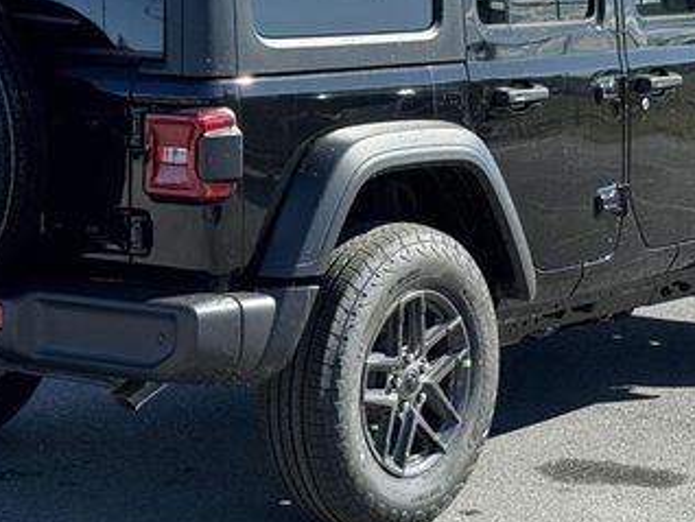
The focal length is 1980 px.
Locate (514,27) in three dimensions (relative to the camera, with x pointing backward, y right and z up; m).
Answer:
(-5.87, 0.50, 0.69)

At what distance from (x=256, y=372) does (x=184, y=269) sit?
1.03 feet

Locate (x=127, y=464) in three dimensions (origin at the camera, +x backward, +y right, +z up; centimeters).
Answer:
(-626, -69, -64)

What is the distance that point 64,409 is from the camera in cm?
693

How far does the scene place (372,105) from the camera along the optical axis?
532 centimetres

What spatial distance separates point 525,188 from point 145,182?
137 centimetres

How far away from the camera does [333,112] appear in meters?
5.18

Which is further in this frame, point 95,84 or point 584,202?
point 584,202

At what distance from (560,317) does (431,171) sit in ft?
3.25

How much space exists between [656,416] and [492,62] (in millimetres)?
1729

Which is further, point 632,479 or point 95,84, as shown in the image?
point 632,479

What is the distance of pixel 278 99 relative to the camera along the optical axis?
198 inches

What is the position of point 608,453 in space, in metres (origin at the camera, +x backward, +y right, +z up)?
(-6.40, 0.84, -0.62)

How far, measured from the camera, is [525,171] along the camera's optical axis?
5.86 meters

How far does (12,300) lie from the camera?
499cm

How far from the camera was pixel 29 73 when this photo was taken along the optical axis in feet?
16.3

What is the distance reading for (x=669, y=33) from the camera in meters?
6.57

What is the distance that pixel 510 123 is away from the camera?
228 inches

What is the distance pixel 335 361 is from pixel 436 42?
3.31 feet

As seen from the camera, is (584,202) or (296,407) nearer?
(296,407)

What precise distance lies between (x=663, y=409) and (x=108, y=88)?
2.80 meters
